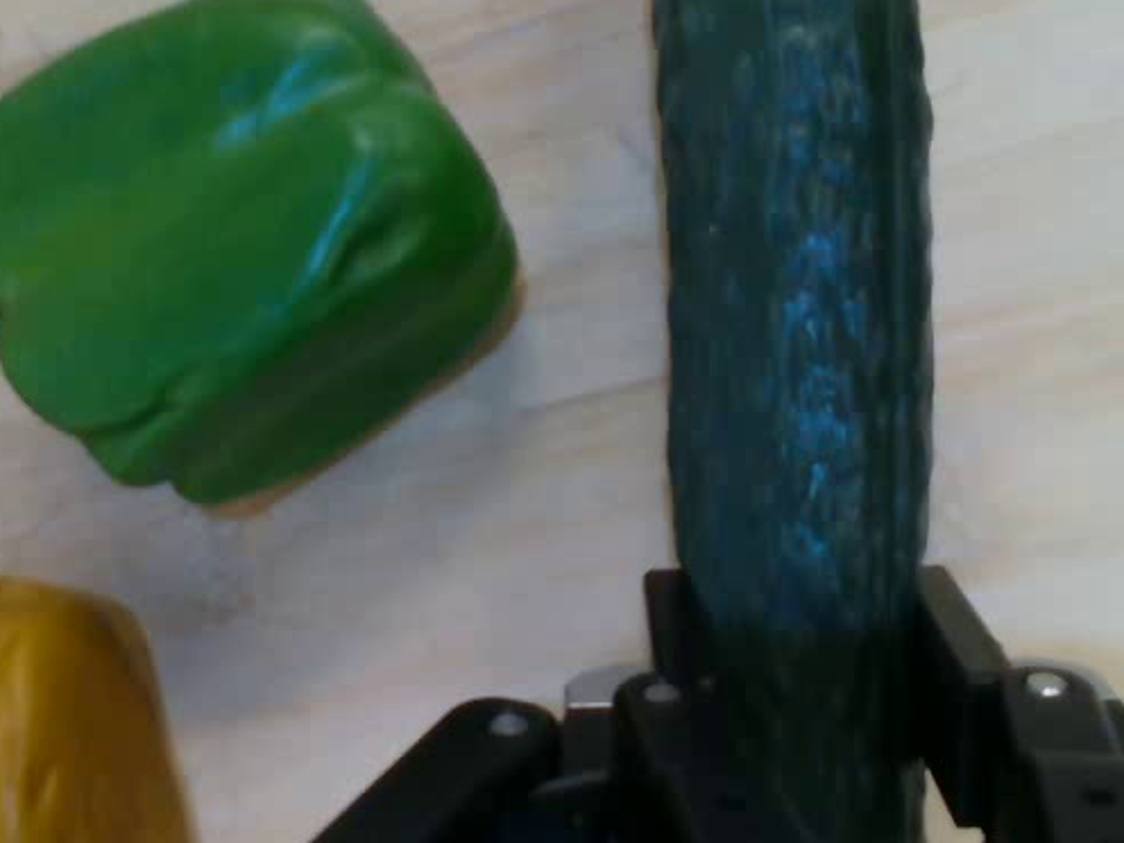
For the green bell pepper, is its width over 110mm? Write 1 for yes and 0 for no.
=> 0
distance the green bell pepper located at [225, 232] and the cucumber located at [785, 5]
Report lengths in mm.
=> 88mm
The green bell pepper or the cucumber: which one is farther away from the camera?
=> the green bell pepper
